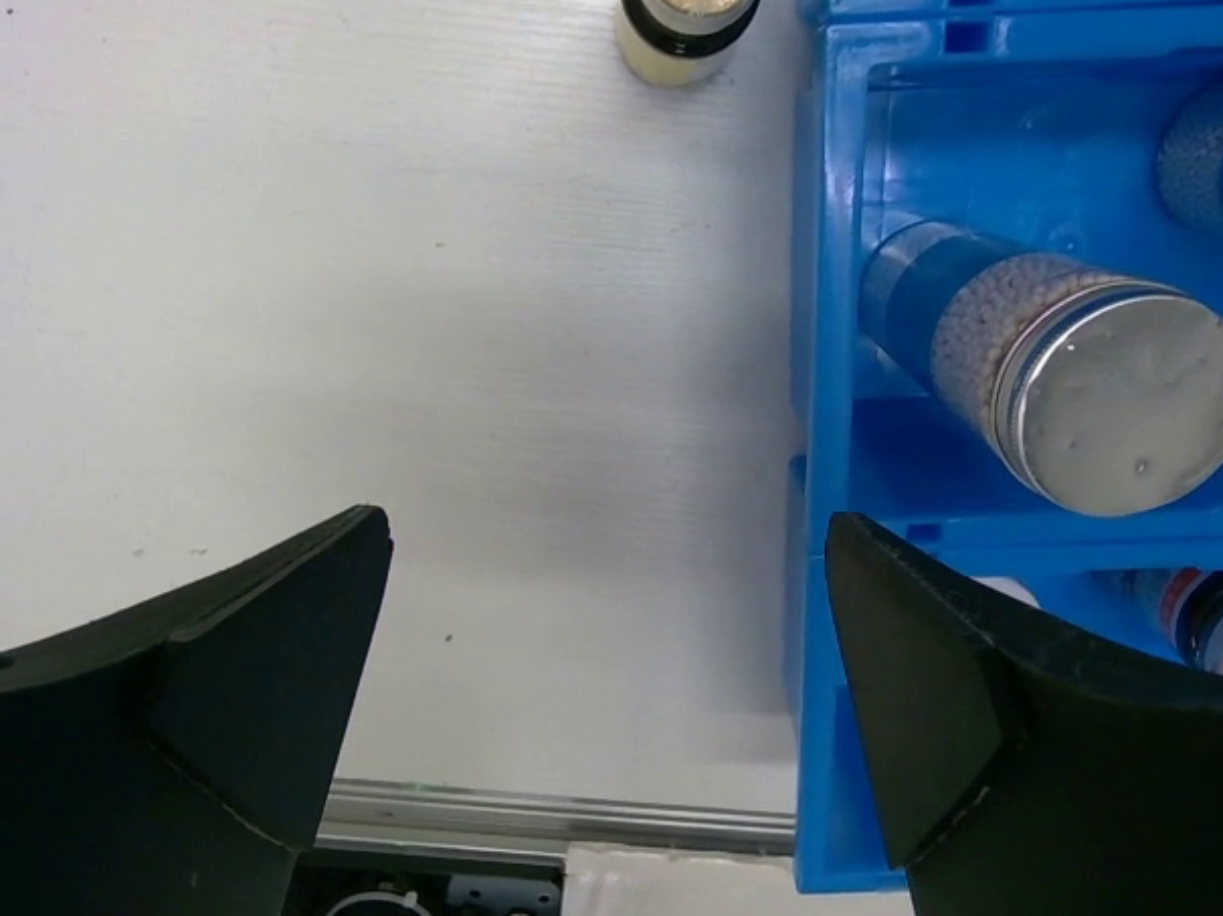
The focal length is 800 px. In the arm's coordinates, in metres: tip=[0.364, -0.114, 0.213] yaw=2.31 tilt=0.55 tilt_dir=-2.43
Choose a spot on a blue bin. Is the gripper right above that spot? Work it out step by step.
Blue bin: pixel (1017, 128)
Where the gripper would land: (614, 323)
Offset right in the picture ≈ 0.157 m
Offset up in the picture ≈ 0.079 m
Picture right, in the arm's axes = (cos(yaw), sin(yaw)) = (cos(2.31), sin(2.31)) = (-0.674, 0.739)
Picture up, in the arm's axes = (-sin(yaw), cos(yaw)) = (-0.739, -0.674)
Move = offset right × picture right + offset up × picture up = 0.157 × (-0.674, 0.739) + 0.079 × (-0.739, -0.674) = (-0.164, 0.063) m
Target = tip + move = (0.364, -0.114) + (-0.164, 0.063) = (0.200, -0.051) m
Distance to move = √((-0.164)² + 0.063²) = 0.176 m
Lined up (within 0.02 m)? 0.176 ≥ 0.02, so no
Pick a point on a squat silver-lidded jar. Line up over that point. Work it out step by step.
Squat silver-lidded jar: pixel (1102, 381)
Where the gripper would land: (614, 323)
Offset right in the picture ≈ 0.117 m
Offset up in the picture ≈ 0.017 m (measured parallel to the ground, though from here the point appears below the landing spot)
Picture right, in the arm's axes = (cos(yaw), sin(yaw)) = (cos(2.31), sin(2.31)) = (-0.674, 0.739)
Picture up, in the arm's axes = (-sin(yaw), cos(yaw)) = (-0.739, -0.674)
Move = offset right × picture right + offset up × picture up = 0.117 × (-0.674, 0.739) + 0.017 × (-0.739, -0.674) = (-0.091, 0.075) m
Target = tip + move = (0.364, -0.114) + (-0.091, 0.075) = (0.273, -0.039) m
Distance to move = √((-0.091)² + 0.075²) = 0.118 m
Lined up before the move (within 0.02 m)? 0.118 ≥ 0.02, so no
